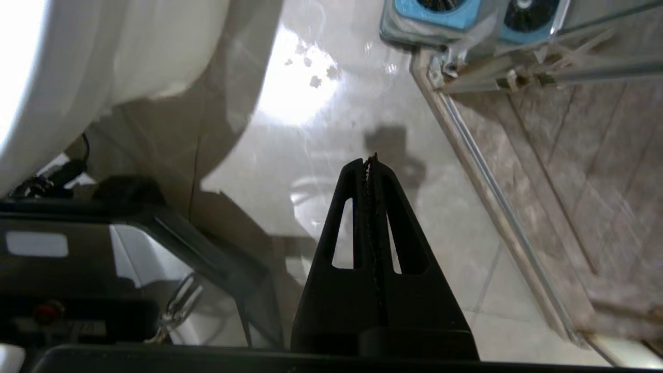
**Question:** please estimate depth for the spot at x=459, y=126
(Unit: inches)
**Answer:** 22.6 inches.

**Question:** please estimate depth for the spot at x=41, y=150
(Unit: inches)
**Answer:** 8.8 inches.

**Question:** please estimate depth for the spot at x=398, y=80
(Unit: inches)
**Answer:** 22.9 inches.

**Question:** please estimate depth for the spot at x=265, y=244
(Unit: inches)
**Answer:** 25.9 inches.

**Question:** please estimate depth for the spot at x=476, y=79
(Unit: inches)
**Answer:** 15.7 inches.

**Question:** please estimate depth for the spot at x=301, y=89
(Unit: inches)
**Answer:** 23.1 inches.

